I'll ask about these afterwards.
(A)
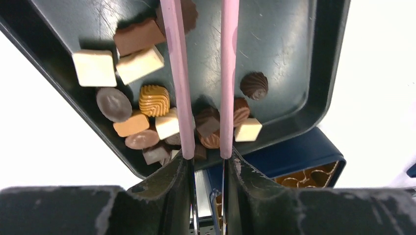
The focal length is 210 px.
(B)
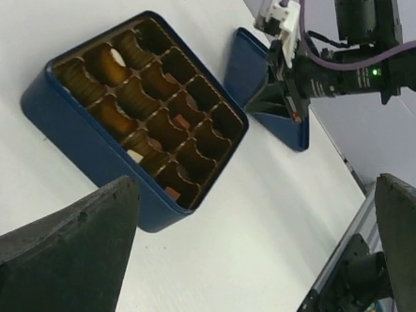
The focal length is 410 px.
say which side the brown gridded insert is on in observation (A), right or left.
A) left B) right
B)
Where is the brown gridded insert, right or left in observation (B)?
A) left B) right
A)
